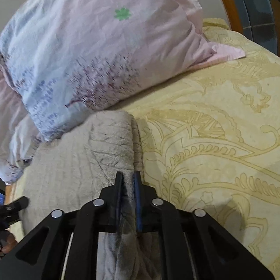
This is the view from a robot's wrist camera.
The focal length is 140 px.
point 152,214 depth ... 7 cm
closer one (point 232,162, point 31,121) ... point 232,162
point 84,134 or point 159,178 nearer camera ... point 159,178
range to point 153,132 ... 17 cm
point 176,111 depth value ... 17 cm
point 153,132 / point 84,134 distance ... 9 cm
